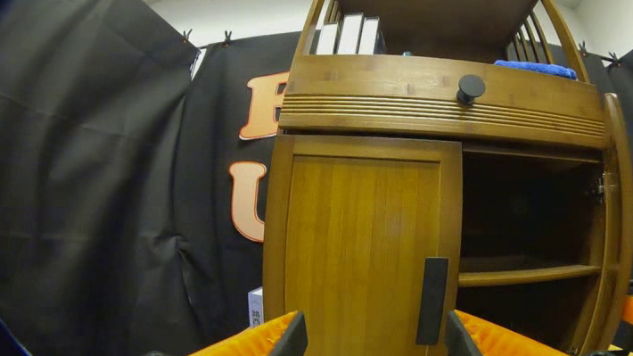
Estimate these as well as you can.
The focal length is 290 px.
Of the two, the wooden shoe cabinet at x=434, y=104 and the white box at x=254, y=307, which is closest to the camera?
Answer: The wooden shoe cabinet.
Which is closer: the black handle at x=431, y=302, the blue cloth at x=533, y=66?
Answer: The black handle.
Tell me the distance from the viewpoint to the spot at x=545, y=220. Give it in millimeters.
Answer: Roughly 465 millimeters.
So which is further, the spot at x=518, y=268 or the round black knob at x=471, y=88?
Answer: The spot at x=518, y=268.
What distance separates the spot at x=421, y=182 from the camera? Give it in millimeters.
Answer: Roughly 362 millimeters.
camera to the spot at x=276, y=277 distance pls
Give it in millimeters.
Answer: Roughly 372 millimeters.
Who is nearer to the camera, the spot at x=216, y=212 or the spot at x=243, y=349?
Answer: The spot at x=243, y=349.
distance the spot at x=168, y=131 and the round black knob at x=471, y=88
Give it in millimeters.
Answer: Roughly 1099 millimeters.
